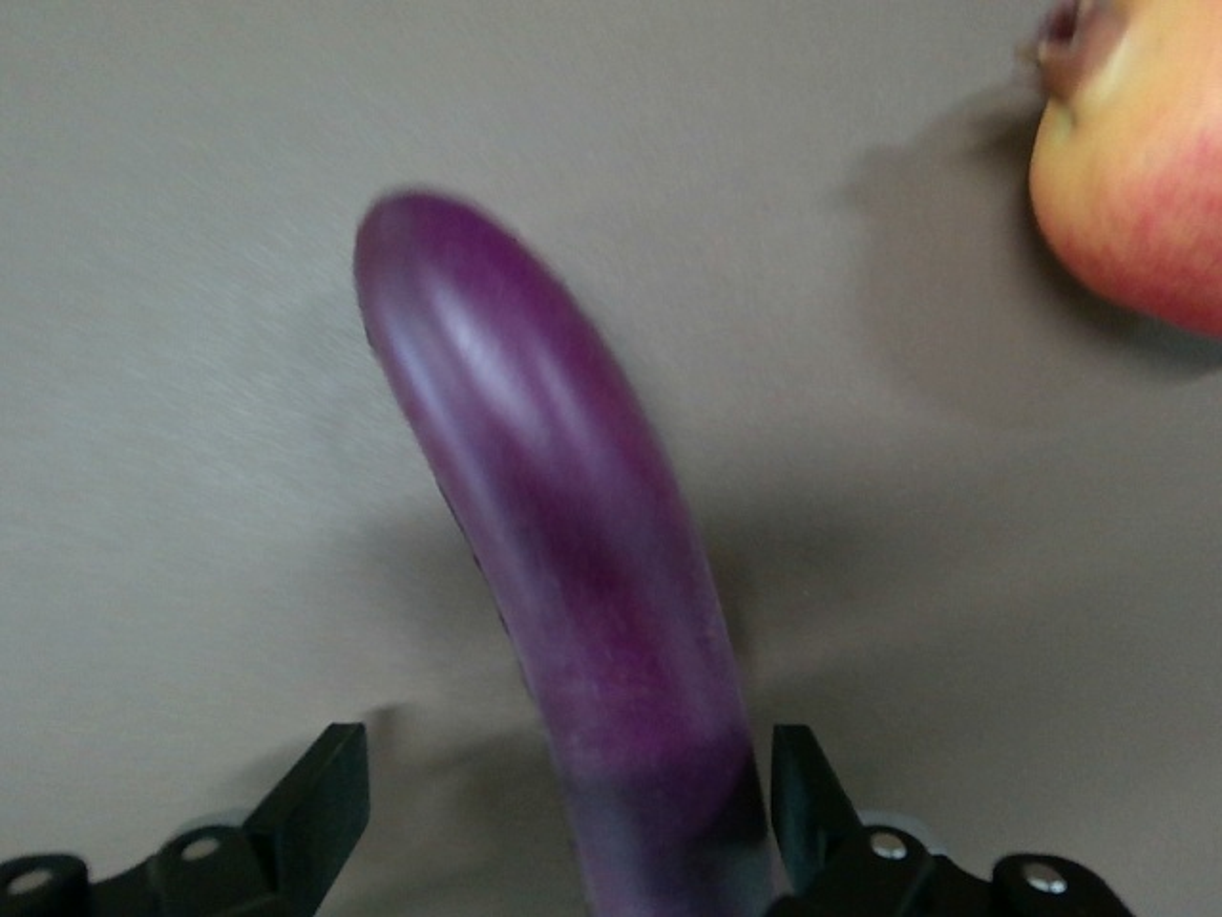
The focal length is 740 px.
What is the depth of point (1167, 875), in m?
0.18
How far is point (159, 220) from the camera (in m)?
0.15
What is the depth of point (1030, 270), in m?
0.17
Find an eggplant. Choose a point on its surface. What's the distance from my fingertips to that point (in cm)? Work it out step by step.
Where the fingertips would meet: pixel (570, 746), depth ≈ 16.4 cm
Eggplant: pixel (545, 457), depth ≈ 12.5 cm
Forward = object depth - fingertip depth = 12.5 - 16.4 = -3.9 cm
Right of the fingertips ≈ -0.2 cm
Down from the fingertips ≈ -6.4 cm
Straight-line distance = sqrt(forward^2 + right^2 + down^2) = sqrt((-3.9)^2 + (-0.2)^2 + (-6.4)^2) = 7.5 cm
